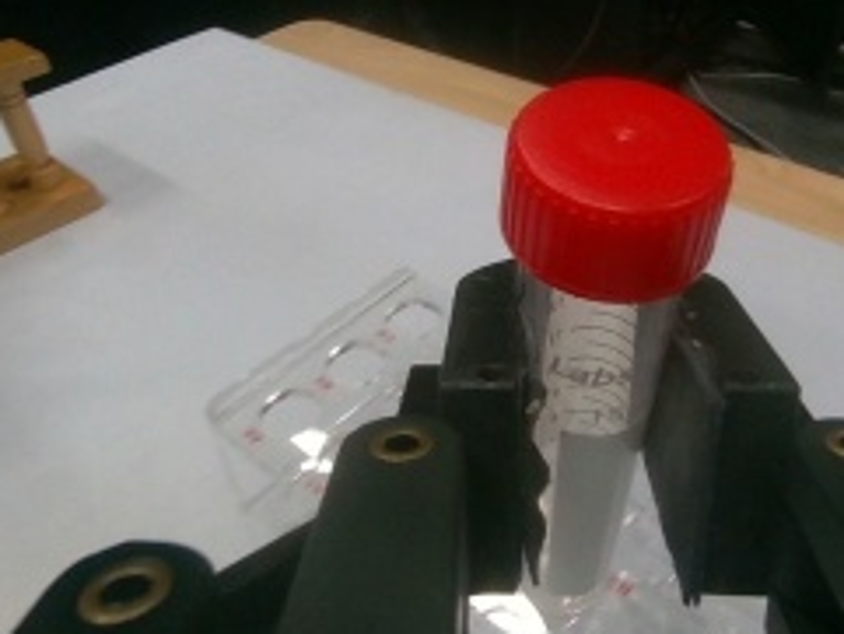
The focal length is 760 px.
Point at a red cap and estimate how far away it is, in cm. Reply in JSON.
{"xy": [618, 180], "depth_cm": 5.6}
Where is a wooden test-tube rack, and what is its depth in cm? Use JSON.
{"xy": [8, 201], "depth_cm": 39.2}
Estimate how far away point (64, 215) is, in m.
0.40
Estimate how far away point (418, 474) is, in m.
0.06
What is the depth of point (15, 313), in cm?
34.4
